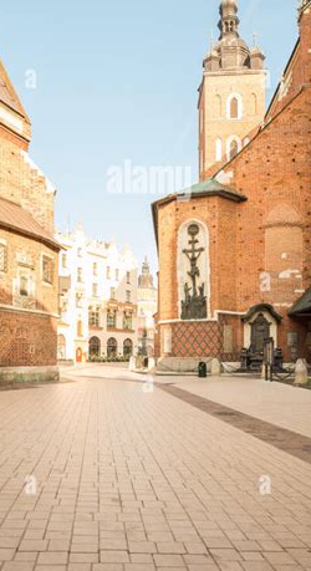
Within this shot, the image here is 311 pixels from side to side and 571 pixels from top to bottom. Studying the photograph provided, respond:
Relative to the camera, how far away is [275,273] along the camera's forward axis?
119 feet

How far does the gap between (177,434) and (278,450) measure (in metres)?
2.14

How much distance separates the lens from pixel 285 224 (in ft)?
119

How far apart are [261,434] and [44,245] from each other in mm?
20347

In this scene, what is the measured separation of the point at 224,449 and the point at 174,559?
4732mm

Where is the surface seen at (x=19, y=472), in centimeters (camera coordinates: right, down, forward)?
(-147, 199, 774)

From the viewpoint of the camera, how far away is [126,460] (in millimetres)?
8617

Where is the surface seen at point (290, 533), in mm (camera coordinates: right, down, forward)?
(1011, 1843, 5453)

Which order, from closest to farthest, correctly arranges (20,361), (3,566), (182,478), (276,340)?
(3,566) < (182,478) < (20,361) < (276,340)

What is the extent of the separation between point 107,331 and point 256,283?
136 feet

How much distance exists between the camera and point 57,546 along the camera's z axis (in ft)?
16.5

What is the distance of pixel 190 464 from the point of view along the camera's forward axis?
8314mm

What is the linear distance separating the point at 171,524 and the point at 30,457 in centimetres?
354

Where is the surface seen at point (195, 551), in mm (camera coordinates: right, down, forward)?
(274, 1802, 4964)

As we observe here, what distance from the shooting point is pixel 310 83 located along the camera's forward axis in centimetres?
3547

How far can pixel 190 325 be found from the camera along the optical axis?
36.4 metres

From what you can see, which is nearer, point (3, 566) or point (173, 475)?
point (3, 566)

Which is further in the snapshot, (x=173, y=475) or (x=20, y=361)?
(x=20, y=361)

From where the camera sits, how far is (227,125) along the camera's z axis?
68.2 metres

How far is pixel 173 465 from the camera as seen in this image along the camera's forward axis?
8257mm

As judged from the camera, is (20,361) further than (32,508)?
Yes

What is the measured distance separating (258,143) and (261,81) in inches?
1315

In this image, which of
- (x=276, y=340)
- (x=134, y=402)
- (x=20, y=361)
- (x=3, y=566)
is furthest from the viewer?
(x=276, y=340)
